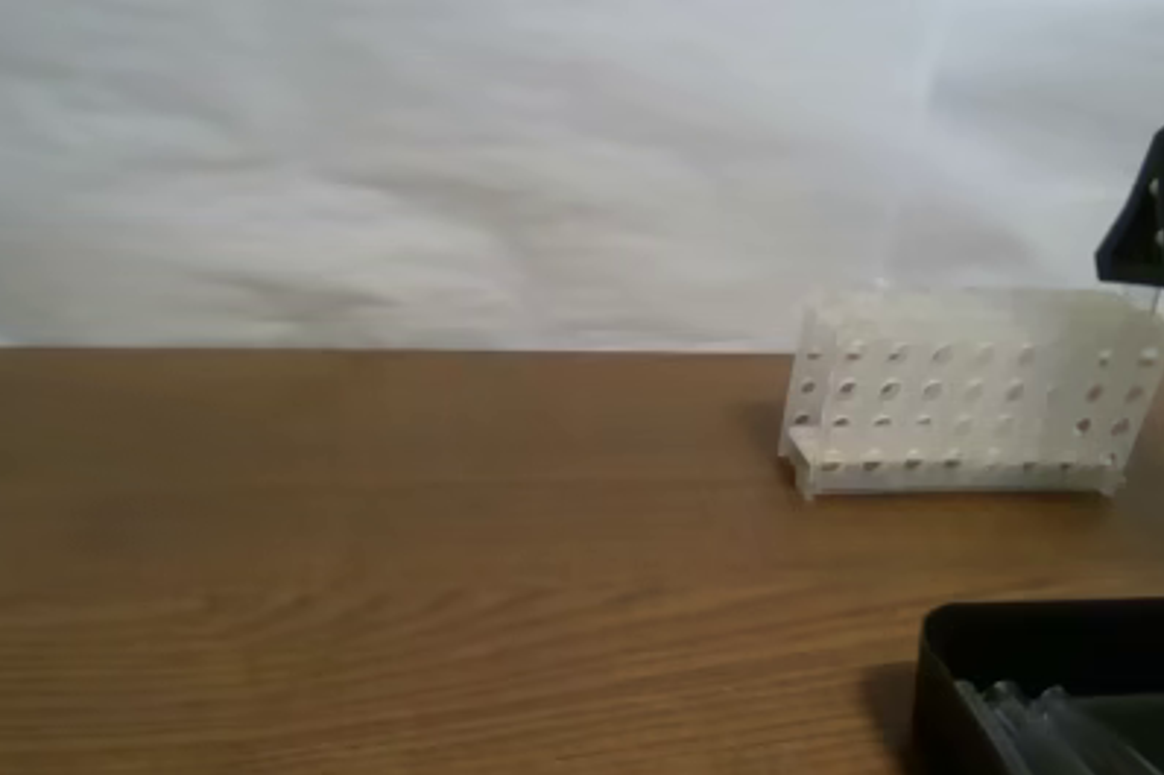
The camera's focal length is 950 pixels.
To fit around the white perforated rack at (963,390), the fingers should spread 97 millimeters.
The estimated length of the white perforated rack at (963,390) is 181 millimeters.
